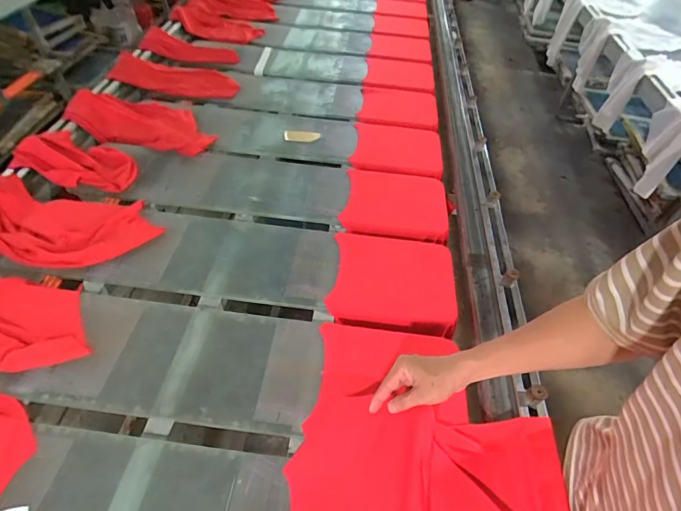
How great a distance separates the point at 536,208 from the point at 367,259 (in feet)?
5.79

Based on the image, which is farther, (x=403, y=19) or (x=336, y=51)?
(x=403, y=19)

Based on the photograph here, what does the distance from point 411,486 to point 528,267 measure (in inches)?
60.87

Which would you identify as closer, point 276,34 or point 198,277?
point 198,277

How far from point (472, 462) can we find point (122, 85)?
131.6 centimetres

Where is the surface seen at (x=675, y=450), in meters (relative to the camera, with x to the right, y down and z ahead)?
(0.253, 0.147, 0.291)

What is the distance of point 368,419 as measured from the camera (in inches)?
23.39

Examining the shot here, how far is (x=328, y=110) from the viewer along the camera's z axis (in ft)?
3.80

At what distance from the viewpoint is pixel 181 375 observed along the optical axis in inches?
25.18

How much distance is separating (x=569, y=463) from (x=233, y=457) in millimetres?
493

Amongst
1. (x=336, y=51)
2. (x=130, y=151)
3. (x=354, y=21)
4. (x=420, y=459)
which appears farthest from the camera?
(x=354, y=21)

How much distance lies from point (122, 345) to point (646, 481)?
0.71 metres

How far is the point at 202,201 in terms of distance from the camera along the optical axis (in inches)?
35.39

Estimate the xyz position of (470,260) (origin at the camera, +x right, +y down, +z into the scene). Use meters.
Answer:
(0.280, 0.011, 0.830)

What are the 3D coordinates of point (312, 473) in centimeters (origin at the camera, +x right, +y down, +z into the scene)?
(-4.0, 31.4, 55.7)

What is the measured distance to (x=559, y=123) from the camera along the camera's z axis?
2387 mm

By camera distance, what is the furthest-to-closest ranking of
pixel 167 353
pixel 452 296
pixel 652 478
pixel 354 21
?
pixel 354 21 > pixel 452 296 > pixel 167 353 > pixel 652 478

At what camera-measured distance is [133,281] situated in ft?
2.46

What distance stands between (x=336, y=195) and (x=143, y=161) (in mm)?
507

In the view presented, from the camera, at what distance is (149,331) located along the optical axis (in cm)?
67.4

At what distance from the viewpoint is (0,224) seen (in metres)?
0.80

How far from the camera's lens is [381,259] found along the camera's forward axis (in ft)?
2.71
